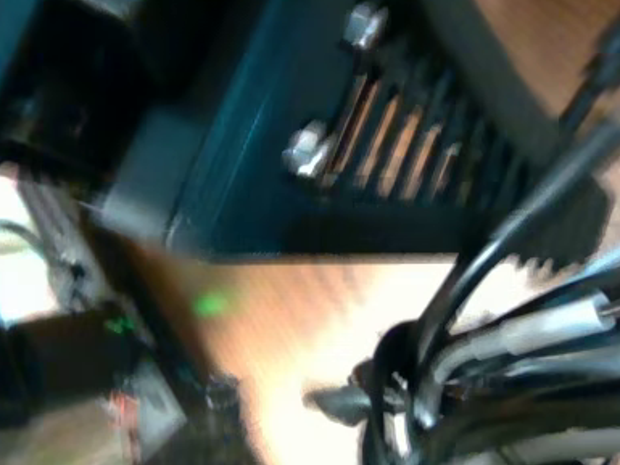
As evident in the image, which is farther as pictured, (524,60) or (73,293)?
(73,293)

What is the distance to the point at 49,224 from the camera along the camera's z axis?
0.414m

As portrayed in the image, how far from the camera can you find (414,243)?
0.304 feet

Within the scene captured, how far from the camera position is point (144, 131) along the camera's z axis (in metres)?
0.075

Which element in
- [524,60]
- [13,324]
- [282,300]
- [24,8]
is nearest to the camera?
[24,8]

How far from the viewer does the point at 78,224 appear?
39.1 cm

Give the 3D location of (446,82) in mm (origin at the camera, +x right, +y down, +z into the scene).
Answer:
(23, -25, 87)

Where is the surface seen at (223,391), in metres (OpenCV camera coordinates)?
(-0.054, 0.101, 0.334)

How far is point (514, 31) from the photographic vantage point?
20.0cm

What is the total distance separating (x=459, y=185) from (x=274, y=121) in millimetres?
38

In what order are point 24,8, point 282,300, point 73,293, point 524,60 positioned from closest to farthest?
point 24,8 → point 524,60 → point 282,300 → point 73,293

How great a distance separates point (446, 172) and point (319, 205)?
0.026 metres

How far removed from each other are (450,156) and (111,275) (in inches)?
12.83

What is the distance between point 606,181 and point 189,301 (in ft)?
0.858

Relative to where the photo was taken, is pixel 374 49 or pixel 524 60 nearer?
pixel 374 49

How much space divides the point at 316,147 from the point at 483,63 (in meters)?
0.035

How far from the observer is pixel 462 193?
94mm

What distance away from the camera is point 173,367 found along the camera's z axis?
342 mm

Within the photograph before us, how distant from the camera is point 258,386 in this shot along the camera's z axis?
0.312 meters

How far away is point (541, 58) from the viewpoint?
194mm

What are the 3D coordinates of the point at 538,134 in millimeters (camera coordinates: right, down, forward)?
(43, -18, 95)

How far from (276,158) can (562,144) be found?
0.183 ft

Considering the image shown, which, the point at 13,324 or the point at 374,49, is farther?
the point at 13,324
